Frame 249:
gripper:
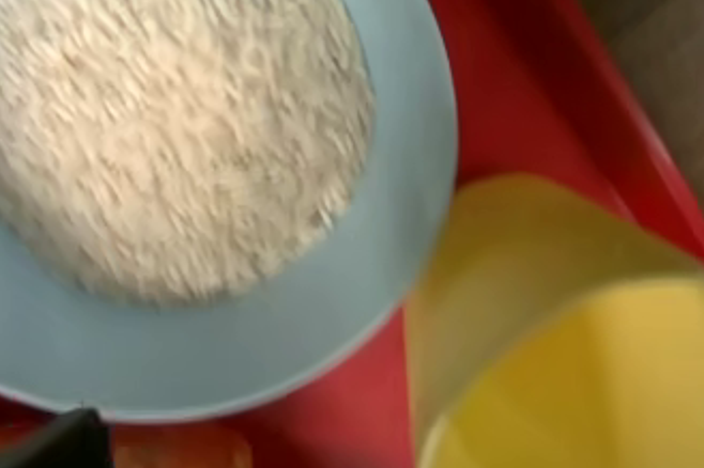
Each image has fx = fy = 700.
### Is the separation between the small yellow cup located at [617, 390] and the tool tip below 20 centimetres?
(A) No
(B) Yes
(B) Yes

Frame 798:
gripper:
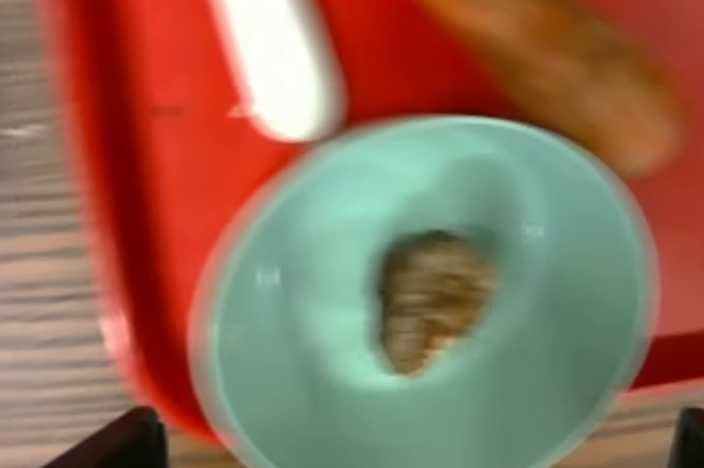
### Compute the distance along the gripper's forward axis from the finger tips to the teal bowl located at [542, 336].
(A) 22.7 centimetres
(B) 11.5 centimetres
(B) 11.5 centimetres

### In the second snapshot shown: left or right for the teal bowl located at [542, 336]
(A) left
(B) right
(B) right

